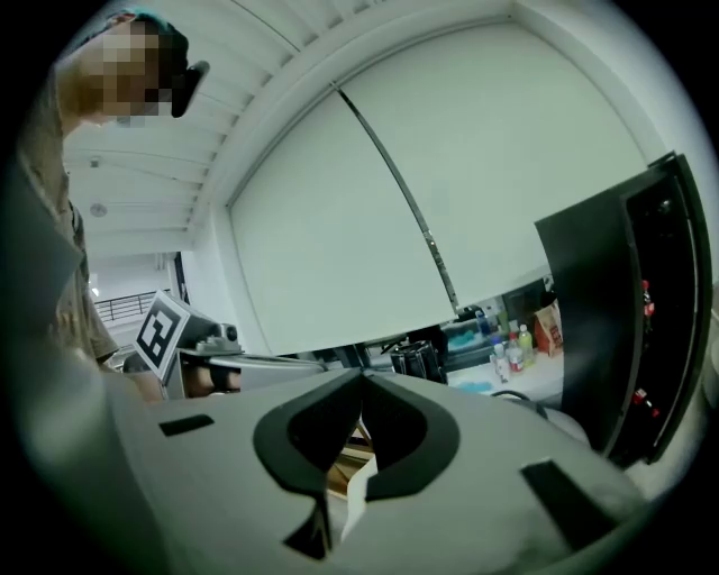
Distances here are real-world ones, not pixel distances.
If I drew a straight line from the spot at (246,382) to the spot at (311,270), how long would it be?
=> around 106.9 centimeters
distance camera the spot at (246,382)
=> around 11.8 centimeters
I'd like the distance from the camera to the spot at (311,270).
=> around 114.3 centimeters
Relative to the camera, is the spot at (418,312) farther off than the spot at (365,345)?
=> no
Seen from the camera, which is farther off, the spot at (283,323) or the spot at (406,282)?
=> the spot at (283,323)
what is distance between the spot at (283,323) and the spot at (365,345)
=> around 74.6 centimeters
depth from camera for the spot at (415,349)
=> around 81.1 centimeters
